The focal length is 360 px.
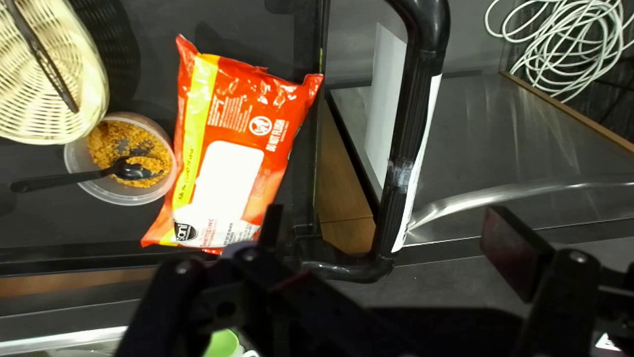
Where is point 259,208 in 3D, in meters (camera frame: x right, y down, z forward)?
(-0.075, 0.038, 0.471)

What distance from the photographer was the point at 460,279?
0.609 metres

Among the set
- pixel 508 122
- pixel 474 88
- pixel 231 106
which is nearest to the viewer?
pixel 231 106

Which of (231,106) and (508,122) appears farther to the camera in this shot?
(508,122)

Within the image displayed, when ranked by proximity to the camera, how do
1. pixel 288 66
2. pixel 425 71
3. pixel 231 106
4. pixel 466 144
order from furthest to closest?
pixel 466 144, pixel 288 66, pixel 231 106, pixel 425 71

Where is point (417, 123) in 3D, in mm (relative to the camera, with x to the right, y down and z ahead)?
(94, -52, 342)

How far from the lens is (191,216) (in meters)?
0.452

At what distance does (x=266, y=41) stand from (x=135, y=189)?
0.248 m

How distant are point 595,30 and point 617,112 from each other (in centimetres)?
33.7

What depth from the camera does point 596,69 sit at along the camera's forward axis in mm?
1338

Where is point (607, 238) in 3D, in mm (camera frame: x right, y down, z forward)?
(470, 97, 589)

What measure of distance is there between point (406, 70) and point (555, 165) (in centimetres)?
61.5

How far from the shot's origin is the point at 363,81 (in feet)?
4.230

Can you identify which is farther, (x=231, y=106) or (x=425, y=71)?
(x=231, y=106)

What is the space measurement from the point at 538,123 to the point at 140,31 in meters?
0.939

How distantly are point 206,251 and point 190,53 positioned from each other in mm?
280

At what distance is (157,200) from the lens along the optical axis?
0.492 metres

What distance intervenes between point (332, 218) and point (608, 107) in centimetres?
135.7

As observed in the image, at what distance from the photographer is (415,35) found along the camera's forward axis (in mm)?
310

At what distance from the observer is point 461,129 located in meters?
0.922

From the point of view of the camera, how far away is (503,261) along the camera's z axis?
14.4cm

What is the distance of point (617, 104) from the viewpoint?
1.402 metres

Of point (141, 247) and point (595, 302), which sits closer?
point (595, 302)
